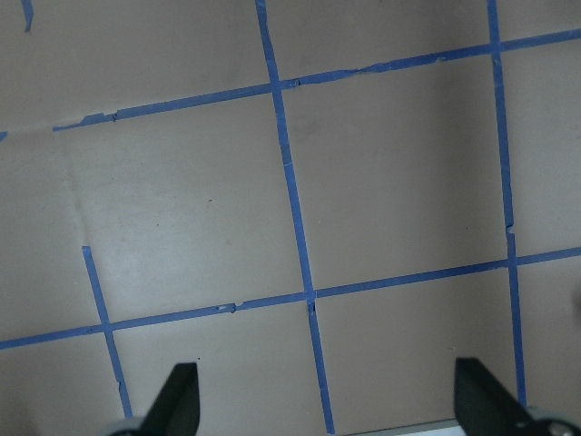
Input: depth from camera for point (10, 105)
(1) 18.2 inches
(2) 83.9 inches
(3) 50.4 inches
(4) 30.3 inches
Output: 1
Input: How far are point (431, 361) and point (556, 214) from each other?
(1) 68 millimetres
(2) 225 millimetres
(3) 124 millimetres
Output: 2
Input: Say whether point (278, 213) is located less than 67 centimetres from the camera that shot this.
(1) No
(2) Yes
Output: 2
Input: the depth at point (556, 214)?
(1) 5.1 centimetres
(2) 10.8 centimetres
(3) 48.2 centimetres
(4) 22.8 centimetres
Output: 3
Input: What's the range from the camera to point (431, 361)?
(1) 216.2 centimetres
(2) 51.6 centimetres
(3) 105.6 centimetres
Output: 2
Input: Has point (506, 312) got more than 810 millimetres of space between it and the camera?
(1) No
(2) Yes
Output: 1
